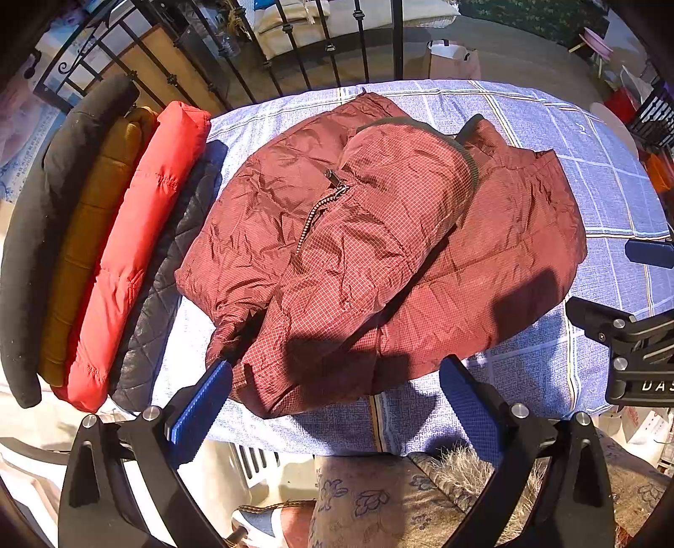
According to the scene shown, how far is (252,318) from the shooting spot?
0.28 metres

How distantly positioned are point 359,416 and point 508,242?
27.6 cm

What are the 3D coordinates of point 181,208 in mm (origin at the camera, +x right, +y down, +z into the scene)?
(-251, -121, 354)

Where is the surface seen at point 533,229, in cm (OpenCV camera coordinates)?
(23.5, -6.3, 23.8)

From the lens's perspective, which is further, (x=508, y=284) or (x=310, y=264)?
(x=508, y=284)

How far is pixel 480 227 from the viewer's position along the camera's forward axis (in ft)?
0.77

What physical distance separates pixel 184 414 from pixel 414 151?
200 millimetres

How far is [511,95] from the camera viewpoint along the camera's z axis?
34.9 cm

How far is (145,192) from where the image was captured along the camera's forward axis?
11.00 inches

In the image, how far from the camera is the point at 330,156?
0.32 metres

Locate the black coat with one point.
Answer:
(25, 252)

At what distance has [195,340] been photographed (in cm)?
36.6

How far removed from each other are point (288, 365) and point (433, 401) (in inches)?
9.39

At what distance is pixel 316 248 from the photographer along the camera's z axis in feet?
0.54

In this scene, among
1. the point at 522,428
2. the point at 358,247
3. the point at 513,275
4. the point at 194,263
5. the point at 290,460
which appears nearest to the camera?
the point at 522,428

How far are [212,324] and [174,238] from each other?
5.99 inches

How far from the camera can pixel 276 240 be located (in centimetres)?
30.3

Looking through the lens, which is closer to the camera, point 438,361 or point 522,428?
point 522,428
